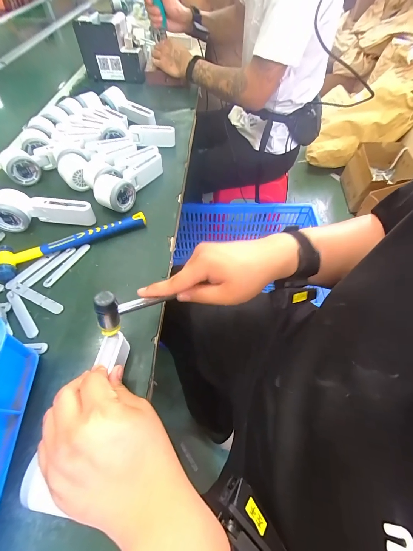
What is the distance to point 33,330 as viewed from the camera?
34.5 centimetres

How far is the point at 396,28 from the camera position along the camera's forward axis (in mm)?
1805

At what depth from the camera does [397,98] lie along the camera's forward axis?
1.458 m

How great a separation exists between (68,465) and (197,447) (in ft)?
2.841

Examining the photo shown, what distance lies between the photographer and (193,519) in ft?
0.630

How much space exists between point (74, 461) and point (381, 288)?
29.9 cm

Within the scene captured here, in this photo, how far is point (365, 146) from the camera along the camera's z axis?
1.471 meters

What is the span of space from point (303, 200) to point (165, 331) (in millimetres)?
1393

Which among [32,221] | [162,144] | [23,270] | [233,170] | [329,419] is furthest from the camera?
[233,170]

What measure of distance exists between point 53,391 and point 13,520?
0.116 m

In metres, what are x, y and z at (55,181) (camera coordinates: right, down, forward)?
(-0.332, -0.207, 0.540)

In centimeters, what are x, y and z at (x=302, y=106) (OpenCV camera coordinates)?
(29.8, -52.6, 76.5)

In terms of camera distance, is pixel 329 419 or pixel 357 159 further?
pixel 357 159

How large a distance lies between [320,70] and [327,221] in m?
0.954

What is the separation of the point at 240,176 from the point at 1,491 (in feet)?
3.081

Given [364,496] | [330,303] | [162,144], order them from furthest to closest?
[162,144]
[330,303]
[364,496]

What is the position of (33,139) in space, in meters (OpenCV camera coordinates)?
(-0.364, -0.287, 0.518)

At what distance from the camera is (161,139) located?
589mm

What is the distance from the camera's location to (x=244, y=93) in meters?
0.667

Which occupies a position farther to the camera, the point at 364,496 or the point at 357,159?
the point at 357,159

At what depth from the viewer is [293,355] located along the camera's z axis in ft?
1.073

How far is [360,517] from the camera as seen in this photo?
17.3cm

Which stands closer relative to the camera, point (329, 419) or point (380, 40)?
point (329, 419)
